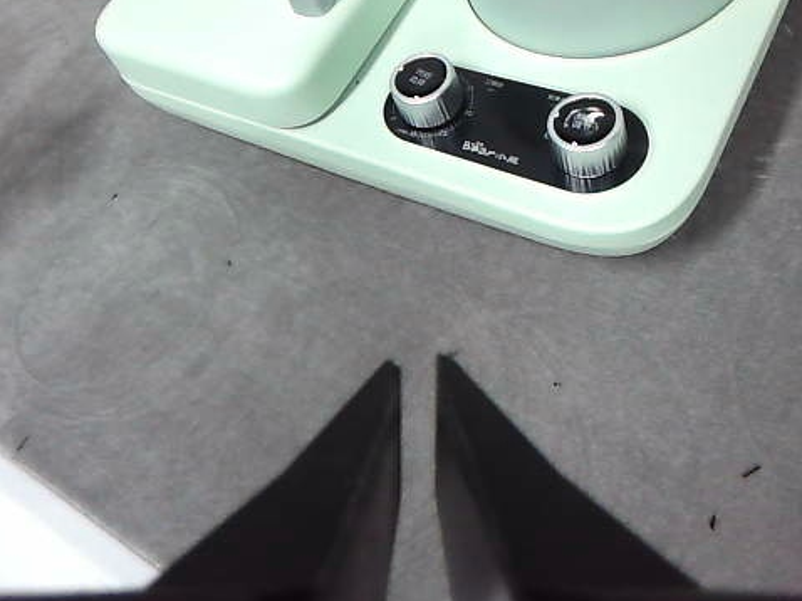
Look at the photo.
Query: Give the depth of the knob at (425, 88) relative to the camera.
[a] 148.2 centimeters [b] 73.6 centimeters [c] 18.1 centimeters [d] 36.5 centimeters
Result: [d]
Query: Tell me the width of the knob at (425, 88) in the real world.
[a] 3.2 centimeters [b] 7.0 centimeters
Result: [a]
